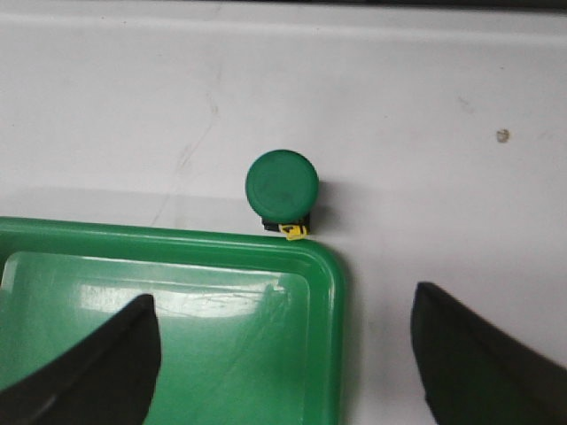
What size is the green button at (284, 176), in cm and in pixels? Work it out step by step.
Physical size ≈ 3.8 cm
Opposite edges: (270, 220), (293, 151)
Apparent size = √((293 − 270)² + (220 − 151)²) = 73 px
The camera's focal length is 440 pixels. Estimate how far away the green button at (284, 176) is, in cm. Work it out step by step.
Distance from the camera = focal length × physical size ÷ apparent size = 440 × 3.8 ÷ 73 = 22.9 cm
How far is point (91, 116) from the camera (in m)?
0.324
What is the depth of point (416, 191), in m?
0.297
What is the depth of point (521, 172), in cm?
29.4
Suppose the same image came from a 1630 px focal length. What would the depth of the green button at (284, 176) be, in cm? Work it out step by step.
Distance from the camera = focal length × physical size ÷ apparent size = 1630 × 3.8 ÷ 73 = 84.8 cm
